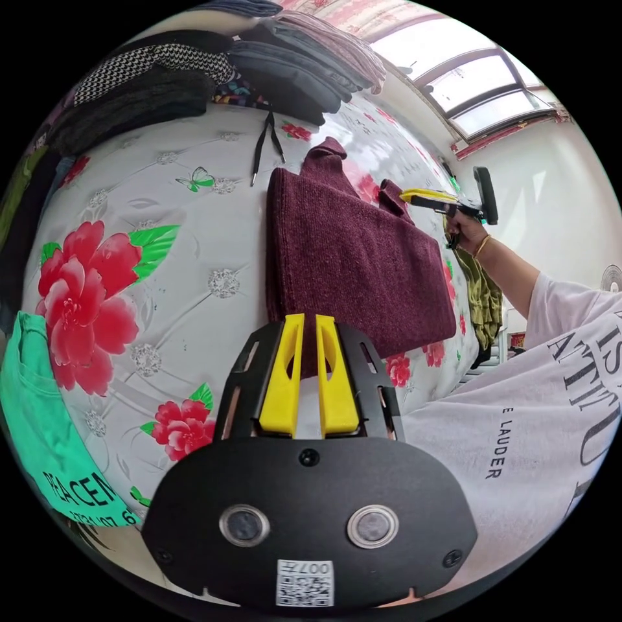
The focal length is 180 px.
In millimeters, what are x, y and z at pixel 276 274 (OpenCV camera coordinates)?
(-38, -44, 190)

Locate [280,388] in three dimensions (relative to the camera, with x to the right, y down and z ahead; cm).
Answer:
(-1.4, 3.1, 7.4)

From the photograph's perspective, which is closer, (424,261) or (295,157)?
(295,157)

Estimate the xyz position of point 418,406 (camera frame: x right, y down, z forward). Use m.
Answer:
(0.220, 0.189, 0.313)

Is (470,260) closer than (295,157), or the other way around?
(295,157)

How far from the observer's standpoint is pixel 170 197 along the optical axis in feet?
0.508

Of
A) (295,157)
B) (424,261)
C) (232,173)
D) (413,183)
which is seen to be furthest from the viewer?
(413,183)

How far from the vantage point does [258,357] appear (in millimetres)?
87

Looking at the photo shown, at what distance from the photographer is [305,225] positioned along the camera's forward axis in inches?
8.33

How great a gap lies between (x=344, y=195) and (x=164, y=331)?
1.003 ft

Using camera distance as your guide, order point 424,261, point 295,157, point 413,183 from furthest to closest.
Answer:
point 413,183 > point 424,261 > point 295,157

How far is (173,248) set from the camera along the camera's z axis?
0.157 metres

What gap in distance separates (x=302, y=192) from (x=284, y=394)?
247mm

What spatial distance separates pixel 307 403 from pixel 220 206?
26.9 cm

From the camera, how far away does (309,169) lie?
26.1cm

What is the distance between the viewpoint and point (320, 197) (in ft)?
0.750

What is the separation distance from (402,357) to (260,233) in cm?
31.2

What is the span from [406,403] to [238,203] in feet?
1.402

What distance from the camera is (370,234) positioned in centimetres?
27.6

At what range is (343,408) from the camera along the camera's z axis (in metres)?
0.067

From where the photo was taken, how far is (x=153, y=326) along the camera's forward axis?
0.459ft

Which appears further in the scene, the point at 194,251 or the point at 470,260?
the point at 470,260

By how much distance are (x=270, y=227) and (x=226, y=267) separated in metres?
0.070
